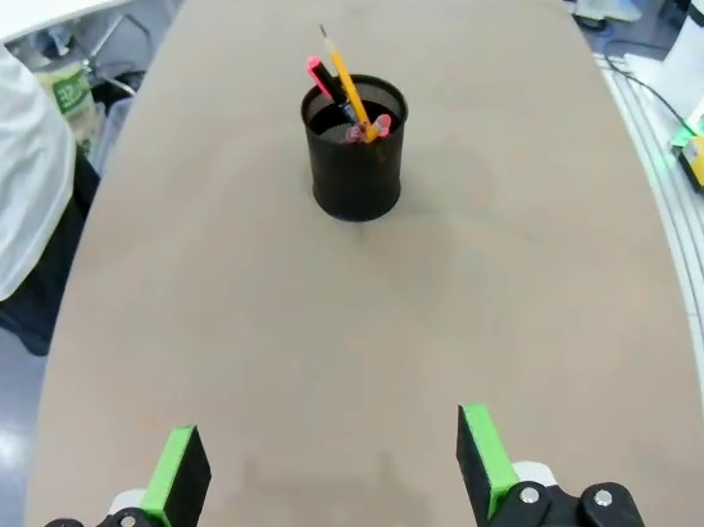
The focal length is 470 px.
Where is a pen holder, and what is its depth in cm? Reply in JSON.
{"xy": [357, 186], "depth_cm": 36.7}
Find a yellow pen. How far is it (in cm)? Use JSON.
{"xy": [371, 133], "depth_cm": 31.1}
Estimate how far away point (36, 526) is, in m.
0.318
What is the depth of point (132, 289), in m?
0.404
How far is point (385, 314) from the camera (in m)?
0.375
